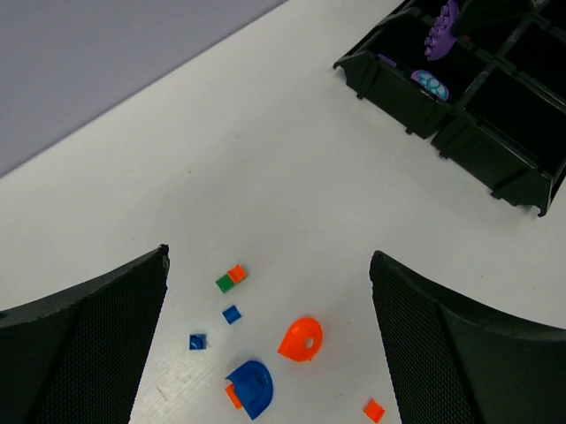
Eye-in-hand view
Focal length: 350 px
Seen from the camera, does reaching the purple lego brick at pixel <440, 40> from its right put the hand between the orange rounded lego at pixel <302, 344> and the purple lego brick at pixel <440, 40>?
no

Does a leftward nudge carry the purple lego brick at pixel <440, 40> away from the centre or toward the centre of the image?
toward the centre

A person stands in front of the camera, facing it. Which of their hands, right or left, is nearer to the small orange brick at pixel <374, 411>?
left

